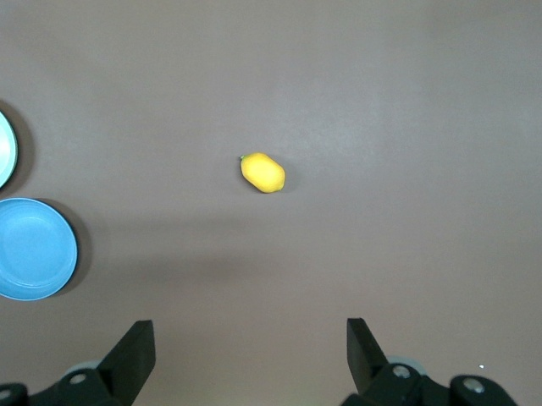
What is the direct line distance between the surface at [50, 156] and the surface at [145, 126]? Measure in mm.
Answer: ~190 millimeters
distance camera the surface at [145, 126]
Measure in mm.
Answer: ~613 millimeters
In this image, is the surface at [277, 230] over 1400 millimeters away from the camera? Yes or no?
Answer: no
The surface at [92, 85] — depth? Measure in mm.
Answer: ~605 millimeters
Find the depth of the surface at [464, 219]. Measure in mm.
Answer: ~639 millimeters
Has the surface at [50, 156] got more than 400 millimeters of space between it and the camera? Yes or no?
Answer: yes
Let me check the distance from the surface at [277, 230] to the surface at [435, 355]. Measure in mm.
Answer: ~419 millimeters
Please compute the straight-line distance between the surface at [464, 219] and the surface at [375, 42]. Measure in mm.
Answer: ~381 millimeters
